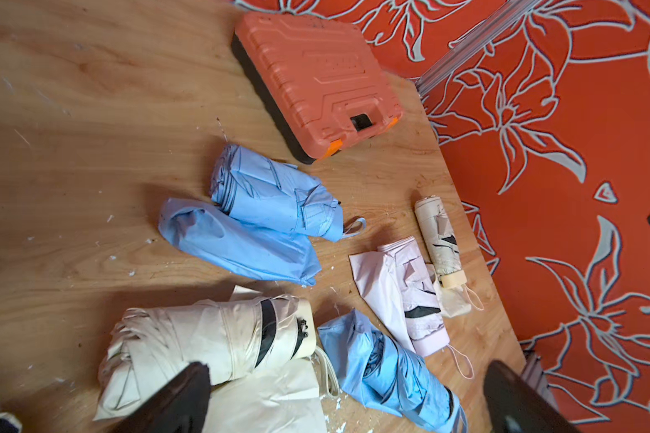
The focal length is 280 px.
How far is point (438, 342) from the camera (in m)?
0.402
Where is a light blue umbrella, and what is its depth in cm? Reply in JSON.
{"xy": [262, 190], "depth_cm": 28.7}
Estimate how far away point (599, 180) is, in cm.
58.9
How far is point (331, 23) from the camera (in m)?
0.465
